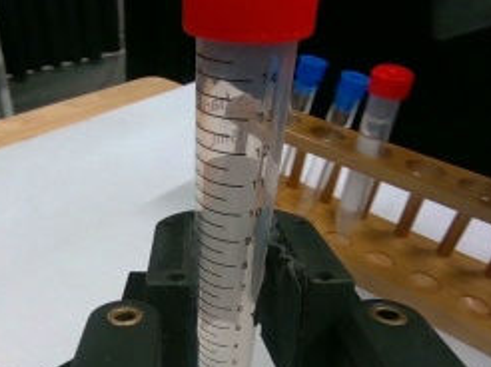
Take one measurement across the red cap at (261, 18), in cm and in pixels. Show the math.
True size ≈ 1.8 cm
Opposite edges: (184, 18), (314, 18)
Apparent size = 314 − 184 = 130 px
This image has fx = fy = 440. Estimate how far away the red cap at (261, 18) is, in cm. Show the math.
Depth = focal length × true size ÷ apparent size = 440 × 1.8 ÷ 130 = 6.1 cm
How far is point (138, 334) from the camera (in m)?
0.066
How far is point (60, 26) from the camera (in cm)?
216.6
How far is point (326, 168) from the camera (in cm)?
30.4
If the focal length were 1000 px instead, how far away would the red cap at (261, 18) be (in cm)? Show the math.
Depth = focal length × true size ÷ apparent size = 1000 × 1.8 ÷ 130 = 13.8 cm
